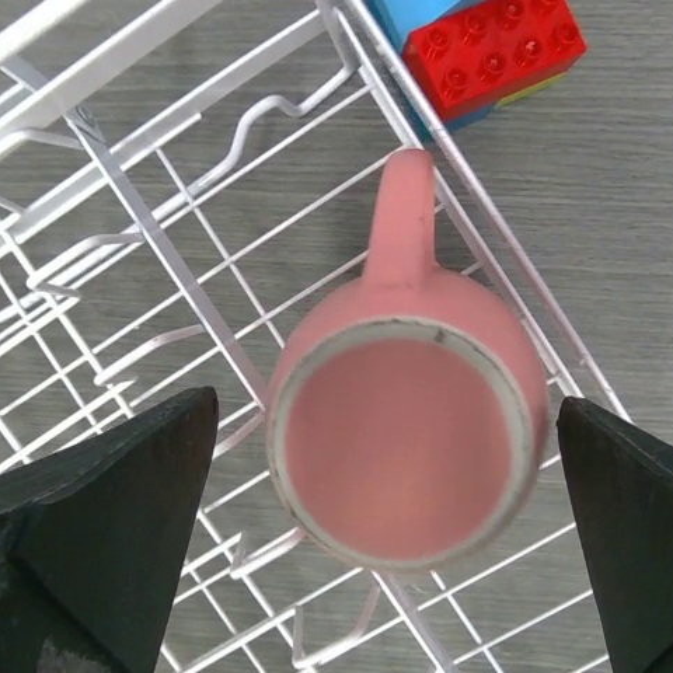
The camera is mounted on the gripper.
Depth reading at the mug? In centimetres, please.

12.5cm

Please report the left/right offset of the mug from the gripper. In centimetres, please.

Right 0.5cm

